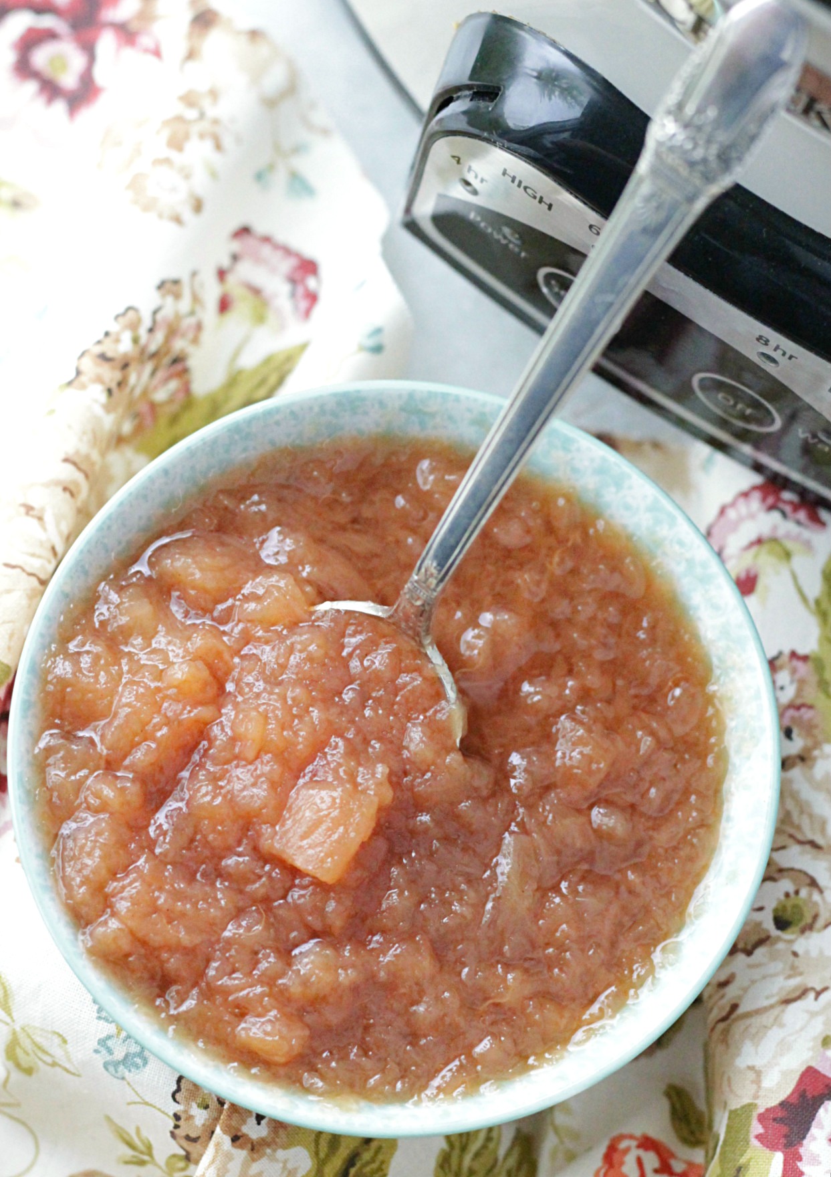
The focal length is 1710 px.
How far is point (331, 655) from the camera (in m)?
0.322
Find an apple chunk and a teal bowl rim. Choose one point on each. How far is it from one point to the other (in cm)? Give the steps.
Apple chunk: at (329, 812), depth ≈ 30.8 cm
Teal bowl rim: at (297, 1098), depth ≈ 31.3 cm
Offset across the image ≈ 5.3 cm
Depth offset = 31.3 − 30.8 = 0.5 cm
Distance = √(offset across the image² + depth offset²) = √(5.3² + 0.5²) = 5.3 cm
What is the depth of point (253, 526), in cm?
33.7
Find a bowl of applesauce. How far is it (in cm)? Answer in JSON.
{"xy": [355, 788], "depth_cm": 31.1}
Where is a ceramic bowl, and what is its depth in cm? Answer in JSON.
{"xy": [597, 495], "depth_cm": 34.6}
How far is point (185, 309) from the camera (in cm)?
38.3
